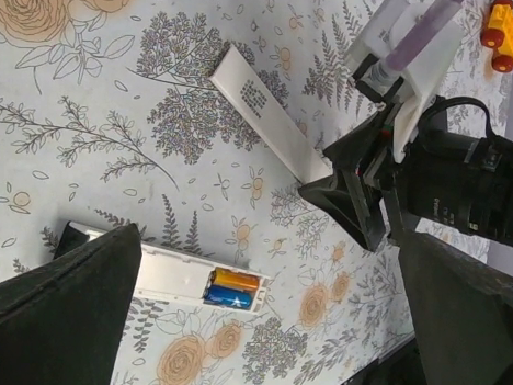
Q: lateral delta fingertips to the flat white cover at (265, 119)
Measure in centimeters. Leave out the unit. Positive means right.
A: -0.6
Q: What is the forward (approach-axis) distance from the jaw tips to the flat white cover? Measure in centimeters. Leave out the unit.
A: 17.3
